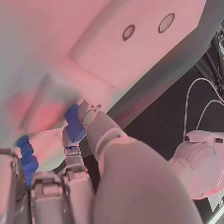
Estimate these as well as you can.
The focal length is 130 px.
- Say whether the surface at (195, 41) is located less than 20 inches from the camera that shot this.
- Yes.
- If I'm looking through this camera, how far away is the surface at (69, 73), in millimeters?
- 105 millimeters from the camera.
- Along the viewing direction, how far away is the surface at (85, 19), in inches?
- The surface at (85, 19) sits about 3.1 inches away.
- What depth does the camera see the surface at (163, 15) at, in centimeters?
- 11.5 centimeters.
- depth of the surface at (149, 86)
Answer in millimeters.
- It's about 336 millimeters away.
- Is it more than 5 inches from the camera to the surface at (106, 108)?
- Yes.
